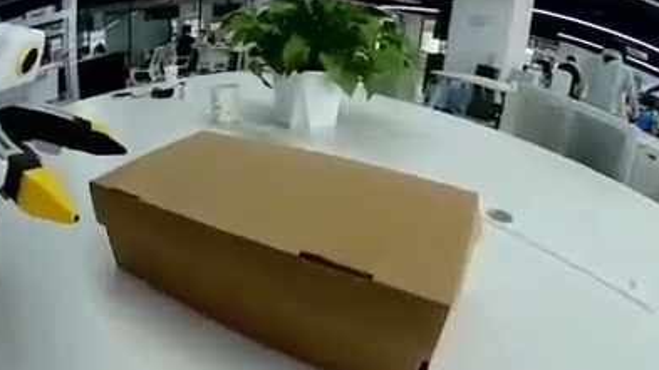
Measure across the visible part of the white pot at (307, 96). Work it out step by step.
Physical size ≈ 13.9 cm
Edges: (275, 101), (341, 101)
Size in pixels = 341 − 275 = 66 px
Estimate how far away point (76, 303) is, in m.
0.245
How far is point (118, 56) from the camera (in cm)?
201.0
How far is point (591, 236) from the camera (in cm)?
43.5
